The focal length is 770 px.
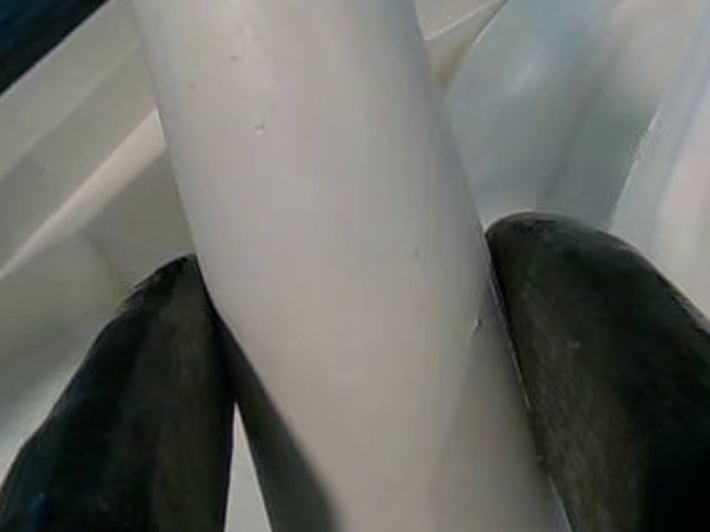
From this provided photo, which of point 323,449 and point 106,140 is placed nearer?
point 323,449

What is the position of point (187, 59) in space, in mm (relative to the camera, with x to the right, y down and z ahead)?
(-18, -22, 81)

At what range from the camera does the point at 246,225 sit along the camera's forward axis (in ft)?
0.264

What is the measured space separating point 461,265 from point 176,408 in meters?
0.034

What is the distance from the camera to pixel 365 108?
8.0 centimetres

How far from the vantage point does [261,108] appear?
78 mm

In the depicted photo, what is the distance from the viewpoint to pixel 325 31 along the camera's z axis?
7.9cm

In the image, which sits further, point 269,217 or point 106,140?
point 106,140

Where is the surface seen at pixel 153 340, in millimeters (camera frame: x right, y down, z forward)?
(-20, 7, 75)

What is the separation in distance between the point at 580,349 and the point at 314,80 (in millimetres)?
37

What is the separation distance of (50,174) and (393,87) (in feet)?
0.844

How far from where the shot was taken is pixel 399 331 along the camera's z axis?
0.080 metres

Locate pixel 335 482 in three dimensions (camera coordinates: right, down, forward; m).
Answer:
(-0.002, 0.022, 0.081)

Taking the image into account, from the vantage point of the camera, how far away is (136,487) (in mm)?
63

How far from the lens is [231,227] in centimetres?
8.2

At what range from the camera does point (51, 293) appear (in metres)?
0.267

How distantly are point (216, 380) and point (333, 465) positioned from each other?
15mm

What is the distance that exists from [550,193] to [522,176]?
0.047ft

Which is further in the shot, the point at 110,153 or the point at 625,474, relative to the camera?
the point at 110,153

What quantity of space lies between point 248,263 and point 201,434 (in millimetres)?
18

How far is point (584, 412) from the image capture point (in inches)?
2.84
